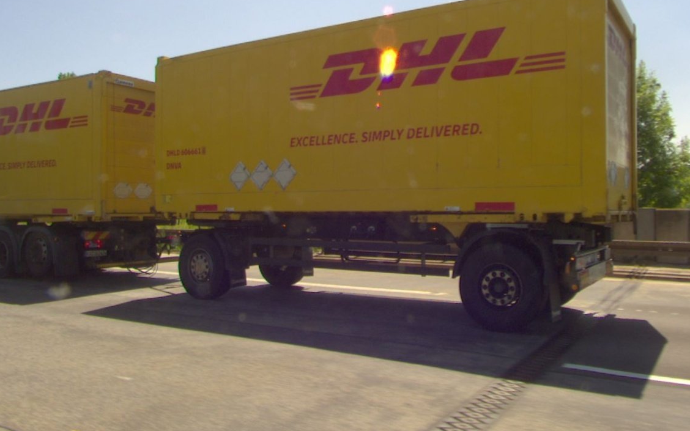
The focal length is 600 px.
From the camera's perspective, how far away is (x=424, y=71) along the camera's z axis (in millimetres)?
7722

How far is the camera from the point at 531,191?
702 cm

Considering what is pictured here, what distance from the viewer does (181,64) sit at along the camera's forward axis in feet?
33.6

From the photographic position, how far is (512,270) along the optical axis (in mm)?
7231

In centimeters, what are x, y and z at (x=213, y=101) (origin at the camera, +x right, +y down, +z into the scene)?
(-214, -179, 981)

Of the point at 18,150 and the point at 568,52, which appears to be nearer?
the point at 568,52

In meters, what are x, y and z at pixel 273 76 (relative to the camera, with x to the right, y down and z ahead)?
(-1.08, -2.04, 9.12)

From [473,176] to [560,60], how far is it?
164 centimetres

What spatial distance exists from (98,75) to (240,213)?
4.27m

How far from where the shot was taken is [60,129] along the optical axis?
1205cm

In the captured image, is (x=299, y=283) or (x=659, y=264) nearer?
(x=299, y=283)

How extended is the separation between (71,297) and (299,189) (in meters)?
4.42

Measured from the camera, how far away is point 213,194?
9824 millimetres

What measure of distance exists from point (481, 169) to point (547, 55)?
1483 mm

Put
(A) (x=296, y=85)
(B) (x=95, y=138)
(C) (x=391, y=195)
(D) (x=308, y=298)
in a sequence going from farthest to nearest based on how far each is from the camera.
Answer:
1. (B) (x=95, y=138)
2. (D) (x=308, y=298)
3. (A) (x=296, y=85)
4. (C) (x=391, y=195)

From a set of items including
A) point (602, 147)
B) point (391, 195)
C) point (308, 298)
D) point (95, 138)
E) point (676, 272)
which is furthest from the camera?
point (676, 272)

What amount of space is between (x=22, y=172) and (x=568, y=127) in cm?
1107

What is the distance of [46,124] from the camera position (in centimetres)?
1230

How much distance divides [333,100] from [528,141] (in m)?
2.87

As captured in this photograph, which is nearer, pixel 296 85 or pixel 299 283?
pixel 296 85

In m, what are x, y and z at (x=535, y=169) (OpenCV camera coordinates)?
(2.24, -0.52, 6.98)

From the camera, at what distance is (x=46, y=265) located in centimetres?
1238

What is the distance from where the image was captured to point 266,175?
9202 millimetres
